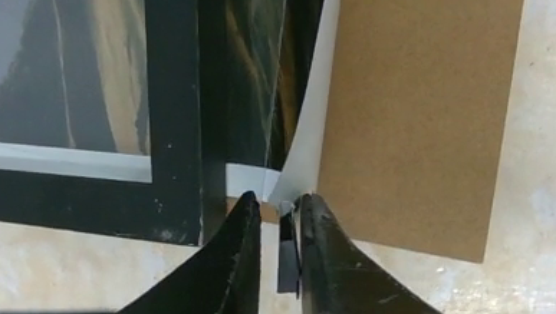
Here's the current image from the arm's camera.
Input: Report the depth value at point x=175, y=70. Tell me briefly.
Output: Point x=175, y=70 appears at a camera distance of 21.2 cm.
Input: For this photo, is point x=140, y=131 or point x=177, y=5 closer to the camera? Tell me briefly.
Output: The nearer to the camera, of point x=140, y=131 and point x=177, y=5, is point x=177, y=5.
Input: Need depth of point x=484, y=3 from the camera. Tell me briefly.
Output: The distance between the lens and point x=484, y=3 is 19.5 cm.
